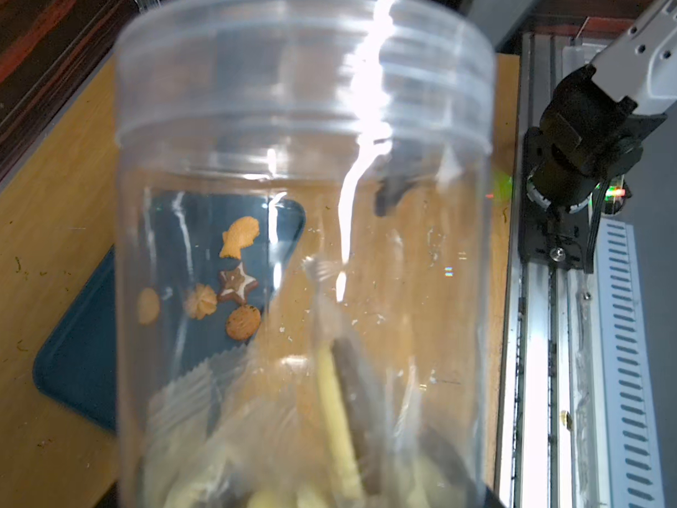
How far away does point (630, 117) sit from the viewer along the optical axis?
1.176ft

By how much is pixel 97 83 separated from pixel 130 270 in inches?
27.71

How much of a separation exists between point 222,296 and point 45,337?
1.544ft

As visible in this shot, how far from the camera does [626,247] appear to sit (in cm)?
47.0

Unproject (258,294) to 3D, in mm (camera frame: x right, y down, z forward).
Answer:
(-15, 7, 66)

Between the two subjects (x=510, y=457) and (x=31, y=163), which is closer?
(x=510, y=457)

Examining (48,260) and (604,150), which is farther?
(48,260)

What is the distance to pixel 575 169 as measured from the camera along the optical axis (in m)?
0.425

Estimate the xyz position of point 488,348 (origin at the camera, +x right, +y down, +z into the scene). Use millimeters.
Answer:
(150, 89, 408)

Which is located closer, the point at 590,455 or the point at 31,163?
the point at 590,455

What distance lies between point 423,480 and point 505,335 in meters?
0.393

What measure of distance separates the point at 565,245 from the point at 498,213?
78 millimetres

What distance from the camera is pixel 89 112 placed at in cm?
56.8

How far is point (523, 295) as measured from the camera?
445mm

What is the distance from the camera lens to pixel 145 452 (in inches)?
2.57

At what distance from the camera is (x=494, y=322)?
425mm

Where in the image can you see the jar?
[299,135]

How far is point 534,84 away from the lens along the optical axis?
0.601m
